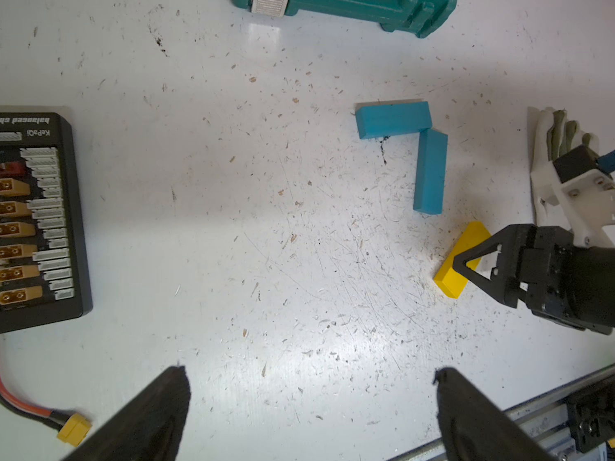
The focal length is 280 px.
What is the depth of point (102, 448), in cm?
6.2
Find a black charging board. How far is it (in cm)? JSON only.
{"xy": [5, 154], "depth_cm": 19.7}
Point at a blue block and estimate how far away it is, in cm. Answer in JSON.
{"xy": [391, 119], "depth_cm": 30.4}
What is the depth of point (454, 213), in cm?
34.4
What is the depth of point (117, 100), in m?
0.233
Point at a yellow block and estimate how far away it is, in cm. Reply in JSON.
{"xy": [451, 282], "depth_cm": 31.9}
